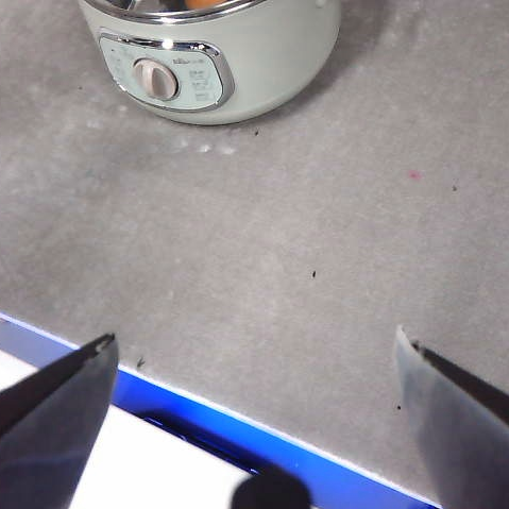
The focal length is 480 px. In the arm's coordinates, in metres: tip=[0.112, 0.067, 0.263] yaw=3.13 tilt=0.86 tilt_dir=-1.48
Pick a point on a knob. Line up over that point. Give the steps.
Knob: pixel (157, 80)
Spot straight below the gripper: (301, 459)
Offset right in the picture ≈ -0.110 m
Offset up in the picture ≈ 0.286 m
Picture right, in the arm's axes = (cos(yaw), sin(yaw)) = (cos(3.13), sin(3.13)) = (-1.000, 0.012)
Picture up, in the arm's axes = (-sin(yaw), cos(yaw)) = (-0.012, -1.000)
Move = offset right · picture right + offset up · picture up = -0.110 · (-1.000, 0.012) + 0.286 · (-0.012, -1.000) = (0.107, -0.287) m
Goal = tip + move = (0.112, 0.067) + (0.107, -0.287) = (0.219, -0.220) m
Distance to move = √(0.107² + (-0.287)²) = 0.306 m
Already lined up (within 0.02 m)? 0.306 ≥ 0.02, so no
